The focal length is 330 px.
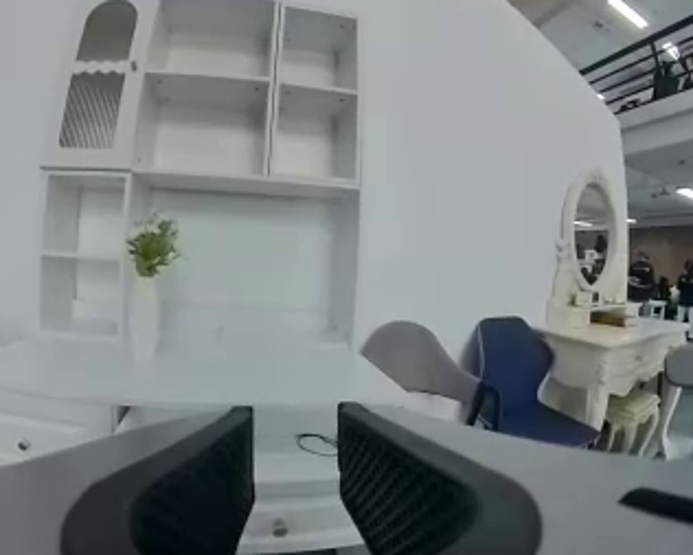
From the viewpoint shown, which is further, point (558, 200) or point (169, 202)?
point (558, 200)

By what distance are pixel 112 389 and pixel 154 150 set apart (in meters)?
0.85

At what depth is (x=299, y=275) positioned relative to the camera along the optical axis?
1.22m

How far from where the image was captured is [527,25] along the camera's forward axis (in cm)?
157.4

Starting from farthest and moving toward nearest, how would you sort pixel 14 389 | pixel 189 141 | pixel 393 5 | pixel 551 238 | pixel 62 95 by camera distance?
pixel 551 238 → pixel 393 5 → pixel 189 141 → pixel 62 95 → pixel 14 389

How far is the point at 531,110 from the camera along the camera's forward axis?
5.158 feet

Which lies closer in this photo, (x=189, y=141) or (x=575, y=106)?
(x=189, y=141)

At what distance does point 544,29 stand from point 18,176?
5.17 metres

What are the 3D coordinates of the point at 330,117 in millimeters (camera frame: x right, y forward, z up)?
(-52, 1183, 611)

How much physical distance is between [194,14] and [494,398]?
1.75 metres

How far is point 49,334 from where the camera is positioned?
74.1 cm

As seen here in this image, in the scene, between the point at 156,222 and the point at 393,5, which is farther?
the point at 393,5

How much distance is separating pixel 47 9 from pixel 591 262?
3004 millimetres

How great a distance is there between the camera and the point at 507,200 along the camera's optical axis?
1.53 m

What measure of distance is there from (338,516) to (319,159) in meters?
1.12

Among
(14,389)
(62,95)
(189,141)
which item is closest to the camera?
(14,389)

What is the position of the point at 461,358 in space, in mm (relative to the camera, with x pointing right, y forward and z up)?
(523, 1484, -368)

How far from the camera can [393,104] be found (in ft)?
4.24

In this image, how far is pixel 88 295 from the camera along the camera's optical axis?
3.199 ft

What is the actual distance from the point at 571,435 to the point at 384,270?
3.265 feet

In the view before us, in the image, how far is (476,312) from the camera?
4.913 ft

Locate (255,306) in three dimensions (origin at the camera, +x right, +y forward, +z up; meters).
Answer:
(-0.328, 1.172, -0.107)

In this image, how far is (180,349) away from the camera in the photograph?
2.795ft
